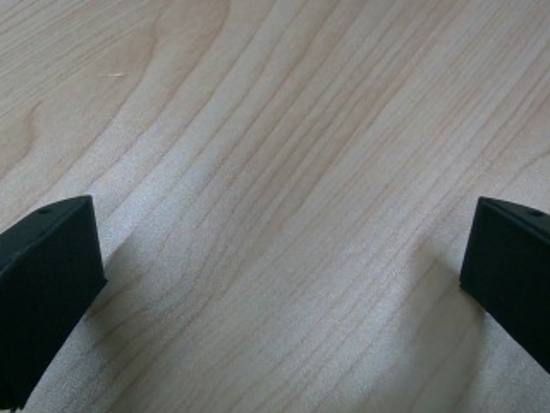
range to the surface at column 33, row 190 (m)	0.102
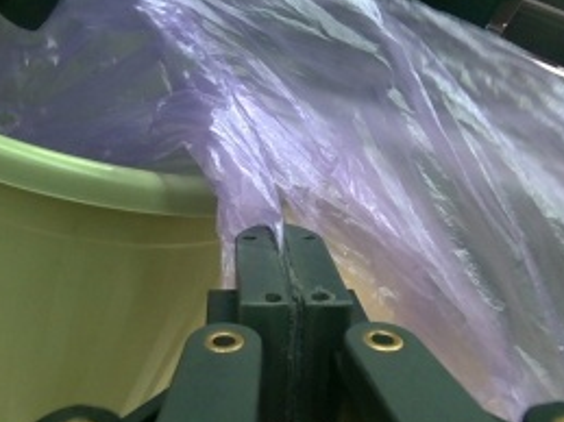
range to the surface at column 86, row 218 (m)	0.138
